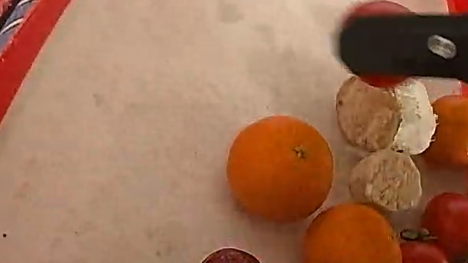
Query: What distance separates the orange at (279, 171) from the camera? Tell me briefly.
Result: The depth of the orange at (279, 171) is 13.8cm.
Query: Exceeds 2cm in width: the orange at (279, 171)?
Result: yep
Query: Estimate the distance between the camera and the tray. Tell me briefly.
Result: The tray has a depth from the camera of 14.1cm.
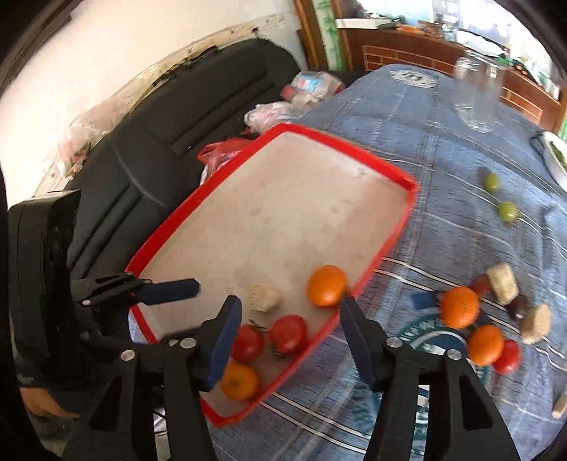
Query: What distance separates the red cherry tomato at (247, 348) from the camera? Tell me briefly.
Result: The depth of the red cherry tomato at (247, 348) is 15.1cm.
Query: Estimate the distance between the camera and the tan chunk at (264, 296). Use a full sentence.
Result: The tan chunk at (264, 296) has a depth from the camera of 16.9cm.
